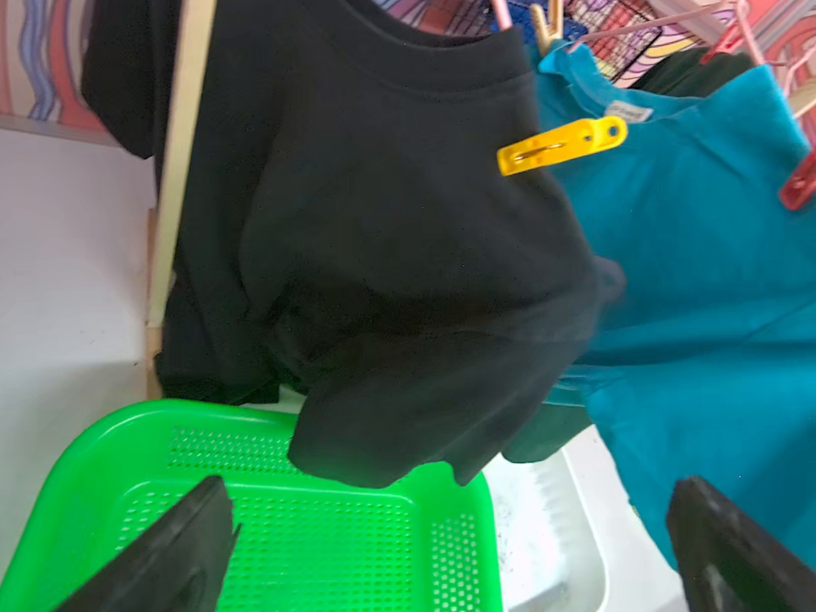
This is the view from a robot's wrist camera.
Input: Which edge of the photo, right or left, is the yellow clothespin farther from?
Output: Left.
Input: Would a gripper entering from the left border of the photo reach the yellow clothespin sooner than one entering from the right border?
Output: No.
